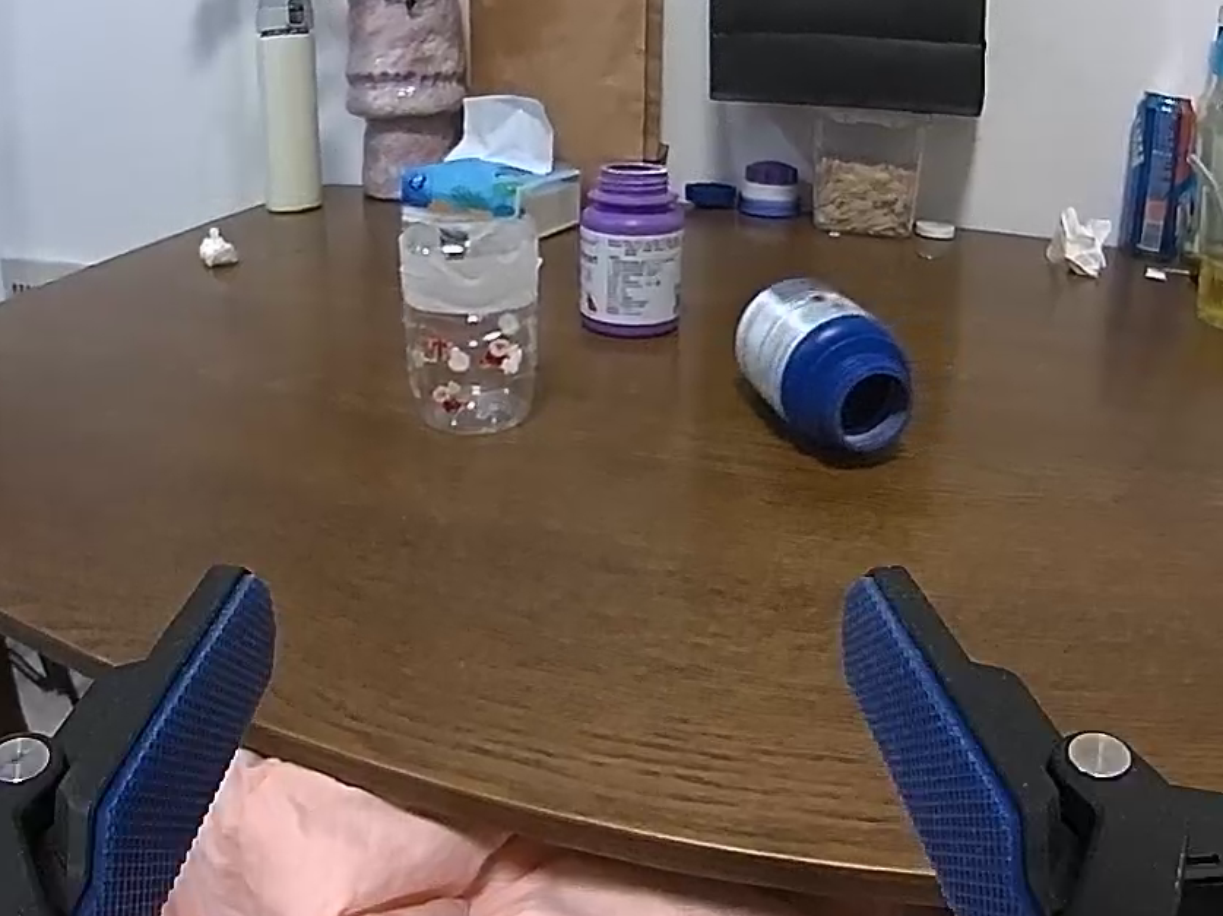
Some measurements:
### Is the purple pill bottle @ [629, 247] too wide to fit between gripper fingers that open to 1.2 inches?
(1) Yes
(2) No
1

### Image question: is the purple pill bottle @ [629, 247] up or down from the wooden worktop @ [574, 627]?
(1) up
(2) down
1

### Which side of the image should the blue bottle-shaped cup @ [826, 368] move toward to become horizontally centred?
(1) left
(2) right
1

